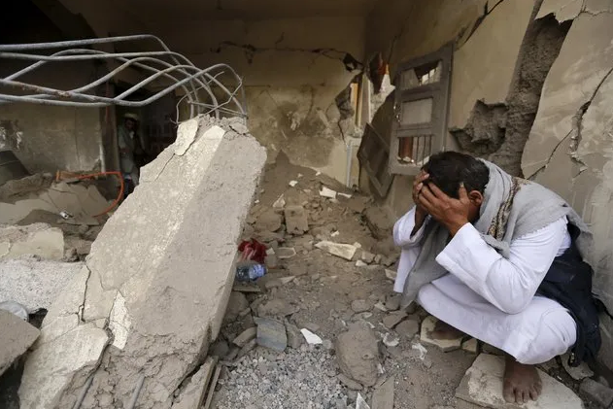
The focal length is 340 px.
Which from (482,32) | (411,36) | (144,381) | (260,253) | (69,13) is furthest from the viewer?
(69,13)

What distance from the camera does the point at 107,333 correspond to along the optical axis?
1.38m

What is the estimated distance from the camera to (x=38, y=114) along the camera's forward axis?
455cm

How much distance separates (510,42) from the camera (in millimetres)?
2077

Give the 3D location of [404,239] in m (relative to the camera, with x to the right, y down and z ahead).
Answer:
(0.58, 0.21, 2.00)

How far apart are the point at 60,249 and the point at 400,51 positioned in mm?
3709

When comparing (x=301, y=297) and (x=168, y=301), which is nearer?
(x=168, y=301)

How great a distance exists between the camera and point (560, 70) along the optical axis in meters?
1.77

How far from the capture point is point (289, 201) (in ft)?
15.7

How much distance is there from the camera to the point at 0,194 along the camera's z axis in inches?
147

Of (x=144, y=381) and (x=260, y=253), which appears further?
(x=260, y=253)

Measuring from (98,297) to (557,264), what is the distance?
2032mm

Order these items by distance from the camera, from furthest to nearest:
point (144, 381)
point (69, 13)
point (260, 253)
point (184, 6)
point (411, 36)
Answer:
point (184, 6)
point (69, 13)
point (411, 36)
point (260, 253)
point (144, 381)

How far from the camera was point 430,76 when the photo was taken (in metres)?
3.26

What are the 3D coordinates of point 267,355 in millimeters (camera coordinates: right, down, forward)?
(-203, 786, 1771)

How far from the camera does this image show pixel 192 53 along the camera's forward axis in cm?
585

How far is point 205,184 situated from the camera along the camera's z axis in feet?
5.46

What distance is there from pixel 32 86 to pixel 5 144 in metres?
4.78

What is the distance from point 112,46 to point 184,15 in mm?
1330

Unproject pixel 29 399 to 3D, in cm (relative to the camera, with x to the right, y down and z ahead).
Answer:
(-100, 71, 123)

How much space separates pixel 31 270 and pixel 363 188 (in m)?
4.28

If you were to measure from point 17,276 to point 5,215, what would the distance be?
2.52 m

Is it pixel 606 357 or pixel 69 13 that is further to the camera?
pixel 69 13
